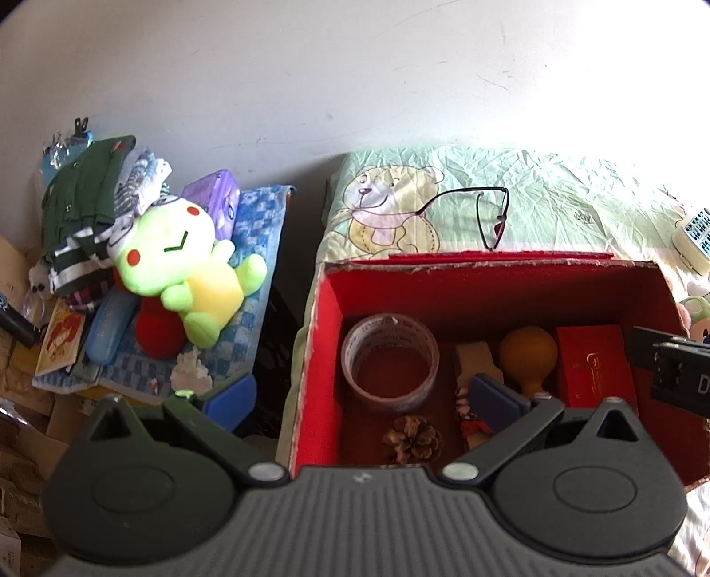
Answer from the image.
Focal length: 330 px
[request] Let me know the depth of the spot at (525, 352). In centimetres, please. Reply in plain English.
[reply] The estimated depth of the spot at (525, 352) from the camera is 26.8 centimetres.
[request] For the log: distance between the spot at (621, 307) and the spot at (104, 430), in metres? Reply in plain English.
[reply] The spot at (621, 307) and the spot at (104, 430) are 0.381 metres apart.
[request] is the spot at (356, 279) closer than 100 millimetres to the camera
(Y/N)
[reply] N
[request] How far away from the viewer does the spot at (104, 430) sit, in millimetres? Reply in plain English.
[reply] The spot at (104, 430) has a depth from the camera of 64 millimetres.
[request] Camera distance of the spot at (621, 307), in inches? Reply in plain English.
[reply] Relative to the camera, the spot at (621, 307) sits at a depth of 10.2 inches.
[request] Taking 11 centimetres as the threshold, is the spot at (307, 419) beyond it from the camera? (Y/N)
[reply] Y
